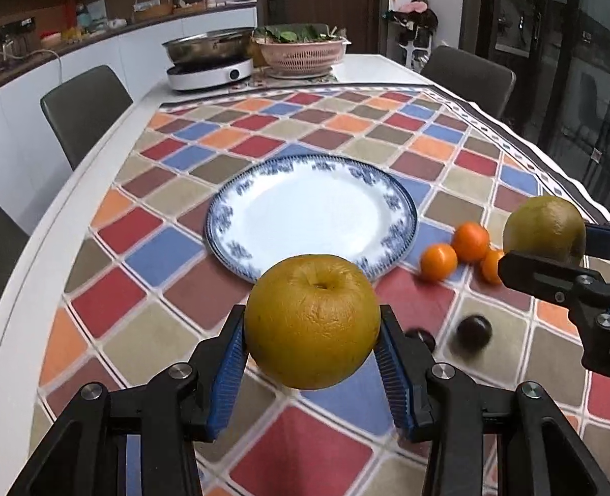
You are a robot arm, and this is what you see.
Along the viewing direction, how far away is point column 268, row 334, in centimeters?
8.6
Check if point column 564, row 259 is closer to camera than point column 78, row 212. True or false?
True.
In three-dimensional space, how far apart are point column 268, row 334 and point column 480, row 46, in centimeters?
216.4
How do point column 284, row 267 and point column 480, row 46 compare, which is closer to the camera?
point column 284, row 267
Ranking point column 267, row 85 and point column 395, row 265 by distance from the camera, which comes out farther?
point column 267, row 85
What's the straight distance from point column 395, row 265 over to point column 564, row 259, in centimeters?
15.3
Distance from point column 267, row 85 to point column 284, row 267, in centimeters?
74.2
